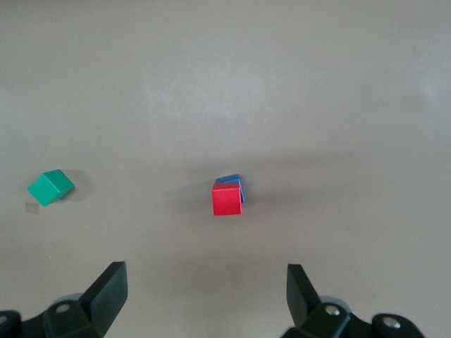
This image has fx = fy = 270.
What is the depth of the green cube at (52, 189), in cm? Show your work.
True size ≈ 5.8 cm
Edges: (40, 175), (60, 198)
Size in pixels = √((60 - 40)² + (198 - 175)²) = 30 px
Depth = focal length × true size / size in pixels = 270 × 5.8 / 30 = 52.2 cm
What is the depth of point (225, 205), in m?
0.47
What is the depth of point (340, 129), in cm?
53.9
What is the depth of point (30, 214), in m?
0.58
